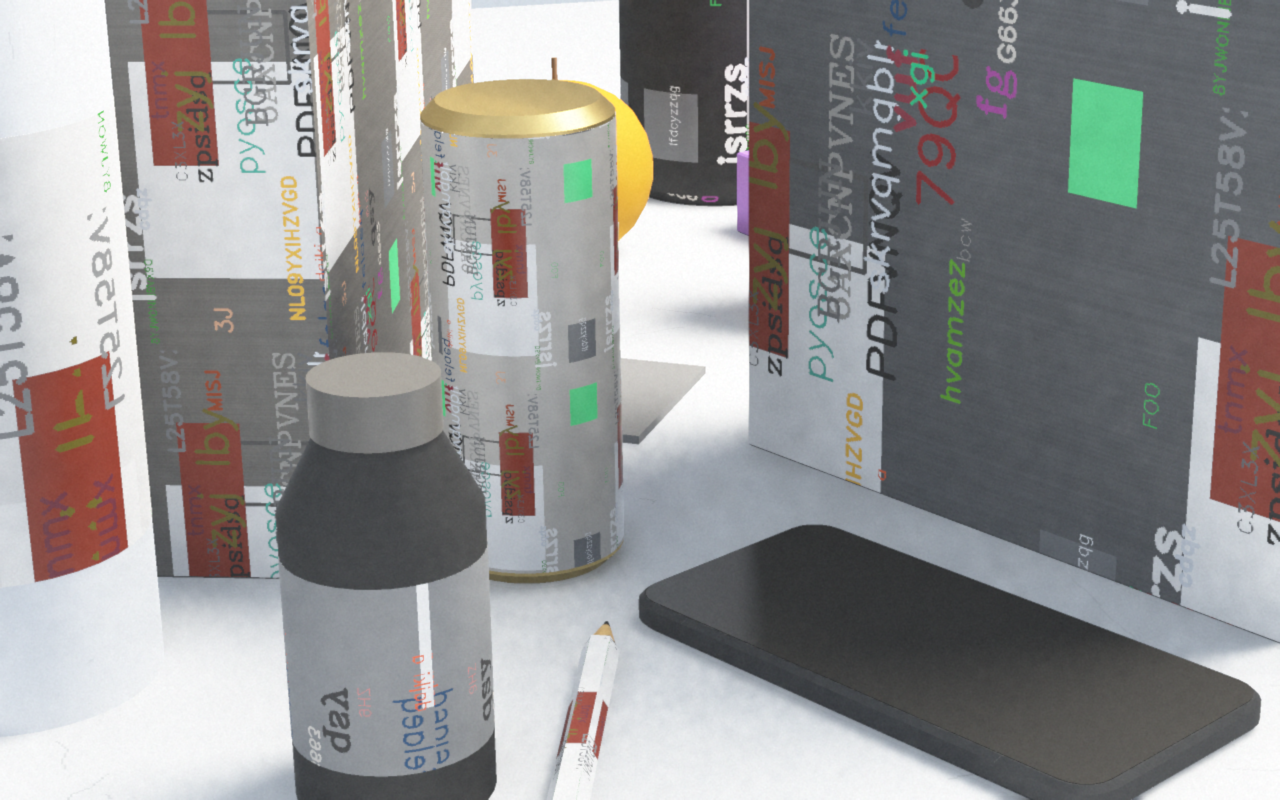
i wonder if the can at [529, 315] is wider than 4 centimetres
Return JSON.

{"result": true}

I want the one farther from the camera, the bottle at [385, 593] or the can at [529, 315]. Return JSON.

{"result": "can"}

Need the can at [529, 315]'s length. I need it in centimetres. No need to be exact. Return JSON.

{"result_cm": 14}

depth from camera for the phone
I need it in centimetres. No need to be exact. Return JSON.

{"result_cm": 61}

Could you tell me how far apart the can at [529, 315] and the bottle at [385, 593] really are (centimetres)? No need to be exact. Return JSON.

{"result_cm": 14}

